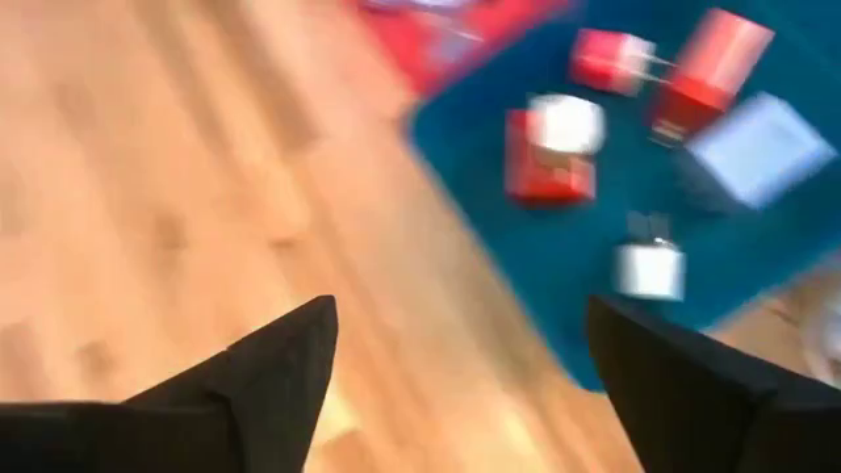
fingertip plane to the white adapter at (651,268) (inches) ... 5.3
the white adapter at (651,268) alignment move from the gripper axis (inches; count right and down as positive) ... 4.8, 2.0
